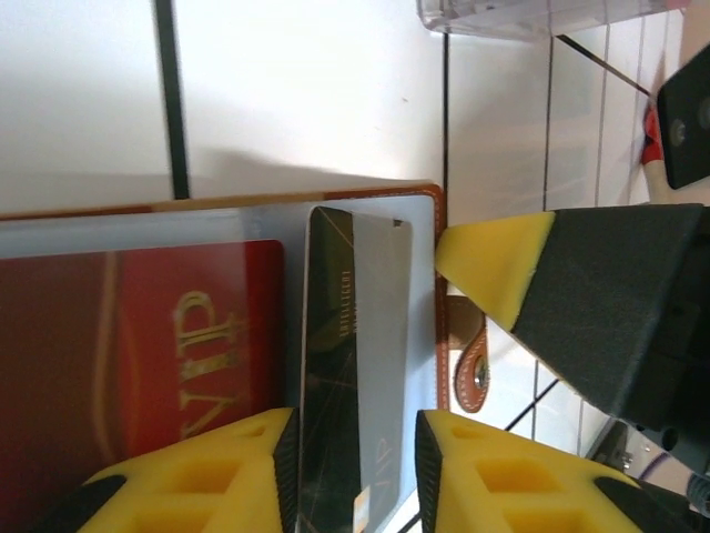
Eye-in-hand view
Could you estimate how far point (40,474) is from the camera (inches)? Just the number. 2.4
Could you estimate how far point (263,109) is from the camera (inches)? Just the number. 3.9
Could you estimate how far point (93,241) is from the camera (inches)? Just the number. 2.7
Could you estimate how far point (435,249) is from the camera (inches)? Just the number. 5.9
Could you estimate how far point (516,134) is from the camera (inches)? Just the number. 7.8
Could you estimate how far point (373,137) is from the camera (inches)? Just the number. 5.0
